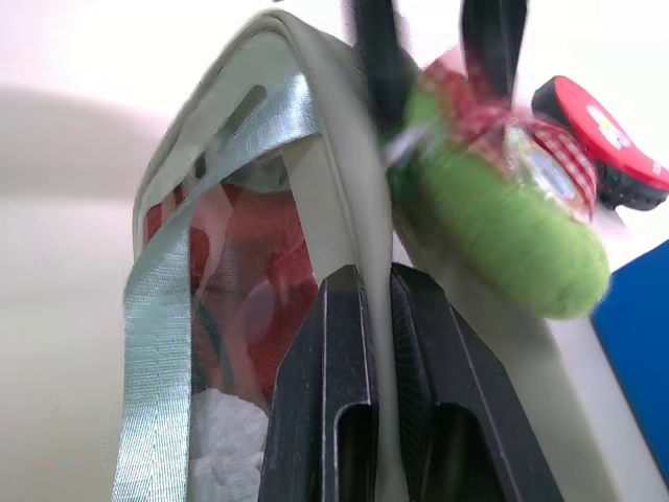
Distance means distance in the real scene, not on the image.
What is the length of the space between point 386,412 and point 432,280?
0.086 feet

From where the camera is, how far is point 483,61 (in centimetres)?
9.7

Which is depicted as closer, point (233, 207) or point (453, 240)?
point (453, 240)

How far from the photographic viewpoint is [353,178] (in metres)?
0.093

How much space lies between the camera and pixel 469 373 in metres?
0.062

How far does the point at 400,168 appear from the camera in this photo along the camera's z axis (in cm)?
10.2

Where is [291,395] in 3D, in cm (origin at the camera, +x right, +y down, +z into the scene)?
(-0.5, 2.1, 6.0)

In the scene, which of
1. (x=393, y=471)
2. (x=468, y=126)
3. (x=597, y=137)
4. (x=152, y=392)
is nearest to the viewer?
(x=393, y=471)

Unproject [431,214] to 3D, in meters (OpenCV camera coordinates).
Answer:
(0.024, -0.008, 0.096)

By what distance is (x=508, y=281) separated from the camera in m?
0.083

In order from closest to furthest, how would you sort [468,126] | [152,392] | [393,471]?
[393,471], [468,126], [152,392]

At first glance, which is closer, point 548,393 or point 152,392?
point 548,393

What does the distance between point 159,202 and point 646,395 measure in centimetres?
43.5

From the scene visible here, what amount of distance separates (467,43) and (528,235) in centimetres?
5.1

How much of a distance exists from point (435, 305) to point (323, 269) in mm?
31

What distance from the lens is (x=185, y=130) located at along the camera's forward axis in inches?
6.57

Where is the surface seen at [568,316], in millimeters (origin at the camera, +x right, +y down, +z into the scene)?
(47, 13, 80)

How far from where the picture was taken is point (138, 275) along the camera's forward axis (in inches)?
5.43

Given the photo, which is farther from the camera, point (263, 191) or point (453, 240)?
point (263, 191)

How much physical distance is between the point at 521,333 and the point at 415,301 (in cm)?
2.8

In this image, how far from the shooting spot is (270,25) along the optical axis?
0.395 ft

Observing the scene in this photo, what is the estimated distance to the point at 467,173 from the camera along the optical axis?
0.291ft

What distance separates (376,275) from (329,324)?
0.019m
